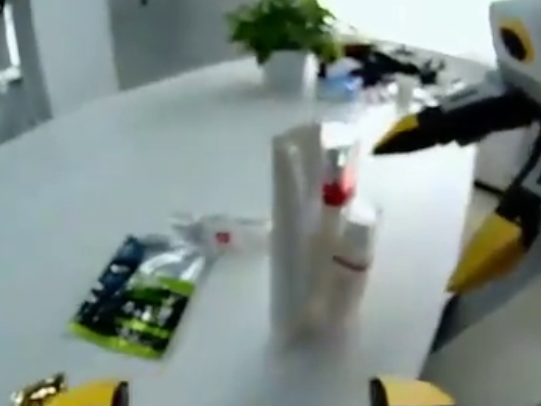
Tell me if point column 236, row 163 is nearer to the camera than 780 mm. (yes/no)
yes
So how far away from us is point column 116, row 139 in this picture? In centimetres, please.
69.0 cm
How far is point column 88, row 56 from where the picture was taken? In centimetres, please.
227.0 cm
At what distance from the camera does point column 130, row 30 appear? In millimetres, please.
2663 mm
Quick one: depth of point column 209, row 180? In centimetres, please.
51.2 cm
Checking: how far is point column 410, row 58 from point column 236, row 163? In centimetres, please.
116.2 cm
